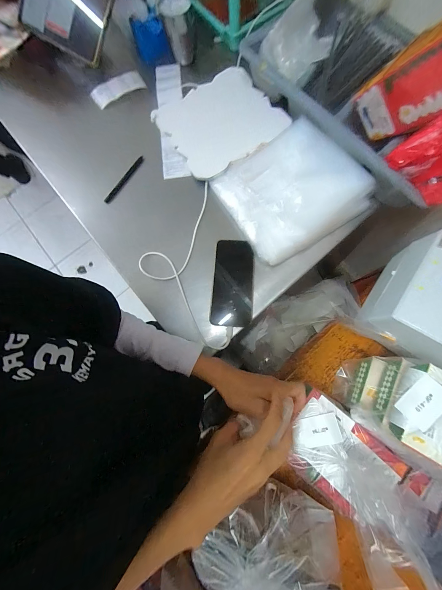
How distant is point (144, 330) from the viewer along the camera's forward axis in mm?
348

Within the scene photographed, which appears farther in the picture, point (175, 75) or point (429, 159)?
point (175, 75)

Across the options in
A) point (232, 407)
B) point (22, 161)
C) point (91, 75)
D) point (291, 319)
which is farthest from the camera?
point (22, 161)

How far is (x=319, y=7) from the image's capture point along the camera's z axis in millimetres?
483

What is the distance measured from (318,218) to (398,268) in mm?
162

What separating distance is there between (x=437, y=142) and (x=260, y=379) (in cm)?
45.8

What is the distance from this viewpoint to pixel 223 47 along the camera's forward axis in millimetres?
599

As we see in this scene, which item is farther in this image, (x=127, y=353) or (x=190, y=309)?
(x=190, y=309)

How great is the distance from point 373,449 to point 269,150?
563mm

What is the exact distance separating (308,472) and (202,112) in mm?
802

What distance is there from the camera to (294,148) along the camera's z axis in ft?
1.53

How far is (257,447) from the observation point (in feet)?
0.89

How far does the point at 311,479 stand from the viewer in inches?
14.49

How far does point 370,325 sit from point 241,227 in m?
0.29

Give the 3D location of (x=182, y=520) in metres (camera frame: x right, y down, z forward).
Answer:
(-0.037, 0.227, 0.254)

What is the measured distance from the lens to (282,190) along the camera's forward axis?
0.45 meters

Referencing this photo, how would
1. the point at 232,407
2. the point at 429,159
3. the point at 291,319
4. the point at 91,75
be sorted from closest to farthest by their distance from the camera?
the point at 232,407 → the point at 429,159 → the point at 291,319 → the point at 91,75

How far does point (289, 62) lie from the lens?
48.3 cm

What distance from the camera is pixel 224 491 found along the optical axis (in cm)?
25.8

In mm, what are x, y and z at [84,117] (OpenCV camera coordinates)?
(-414, -547, 724)

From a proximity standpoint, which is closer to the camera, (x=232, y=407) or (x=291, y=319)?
(x=232, y=407)

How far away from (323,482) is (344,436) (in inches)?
2.89

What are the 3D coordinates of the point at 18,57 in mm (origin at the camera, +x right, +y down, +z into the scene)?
(-539, -639, 637)
